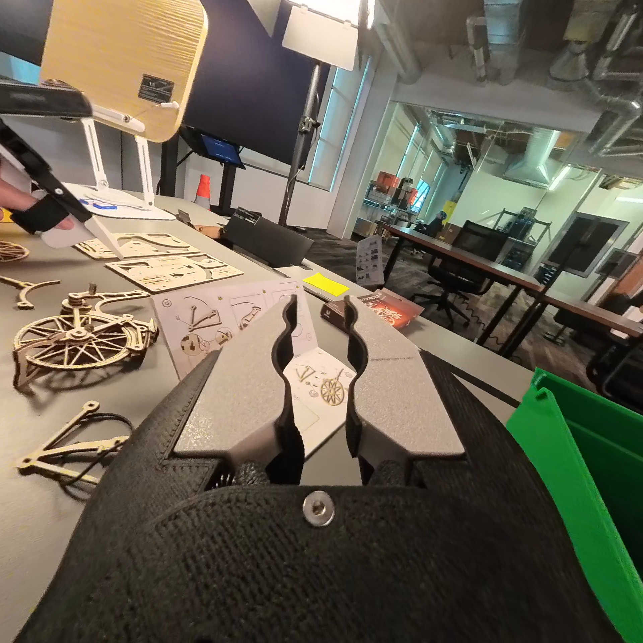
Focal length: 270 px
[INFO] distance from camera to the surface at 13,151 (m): 0.26
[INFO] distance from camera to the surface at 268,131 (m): 1.81
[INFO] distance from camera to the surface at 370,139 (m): 4.78
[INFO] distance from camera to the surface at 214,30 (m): 1.31
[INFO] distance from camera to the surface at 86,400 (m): 0.18
